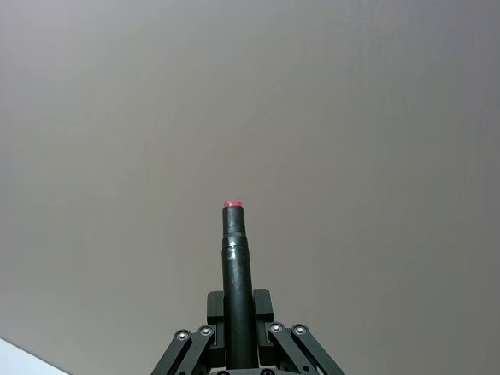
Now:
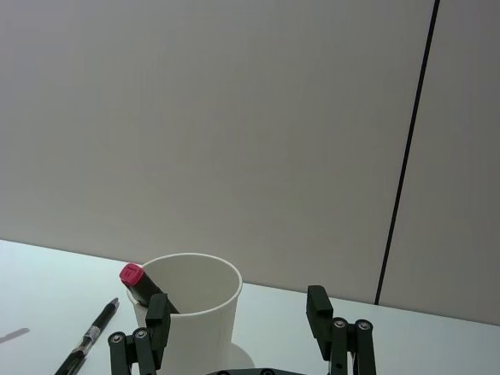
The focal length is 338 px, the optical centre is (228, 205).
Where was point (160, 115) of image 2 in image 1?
[198, 246]
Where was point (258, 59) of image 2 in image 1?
[314, 189]
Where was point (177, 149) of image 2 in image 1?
[214, 287]
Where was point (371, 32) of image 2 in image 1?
[476, 160]
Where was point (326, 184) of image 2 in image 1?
[418, 370]
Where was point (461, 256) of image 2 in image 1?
out of view
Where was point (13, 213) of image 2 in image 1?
[51, 331]
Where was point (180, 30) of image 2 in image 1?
[224, 155]
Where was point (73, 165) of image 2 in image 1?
[109, 289]
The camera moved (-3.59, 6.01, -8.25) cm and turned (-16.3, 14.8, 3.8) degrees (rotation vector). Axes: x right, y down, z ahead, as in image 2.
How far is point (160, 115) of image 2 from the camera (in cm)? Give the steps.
In image 1: (198, 246)
Lens distortion: small
Without the rotation = (198, 246) rotated by (16.3, -14.8, -3.8) degrees = (105, 153)
Shift in x = 105 - 160 = -55 px
Pixels from centre = 105 - 228 = -123 px
Depth = (focal length * move right - pixels from centre * move ahead) / shift = (338 * (-3.59) - (-123) * (-8.25)) / (-55) = (-1213.42 - 1014.75) / (-55) = -2228.17 / (-55) = 40.5 cm
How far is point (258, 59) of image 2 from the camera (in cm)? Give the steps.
In image 1: (314, 189)
Lens distortion: small
Without the rotation = (314, 189) rotated by (16.3, -14.8, -3.8) degrees = (222, 87)
Shift in x = 222 - 258 = -36 px
Pixels from centre = 222 - 228 = -6 px
Depth = (focal length * move right - pixels from centre * move ahead) / shift = (338 * (-3.59) - (-6) * (-8.25)) / (-36) = (-1213.42 - 49.5) / (-36) = -1262.92 / (-36) = 35.1 cm
